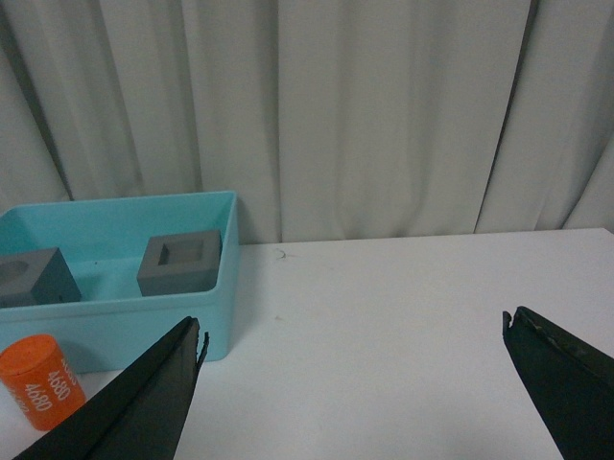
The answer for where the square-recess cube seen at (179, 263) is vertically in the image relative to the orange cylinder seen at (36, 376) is up.
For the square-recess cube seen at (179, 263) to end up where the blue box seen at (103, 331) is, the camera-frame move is 0.051 metres left, 0.062 metres down and 0.079 metres back.
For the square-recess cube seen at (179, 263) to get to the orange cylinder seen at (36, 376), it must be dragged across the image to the left.
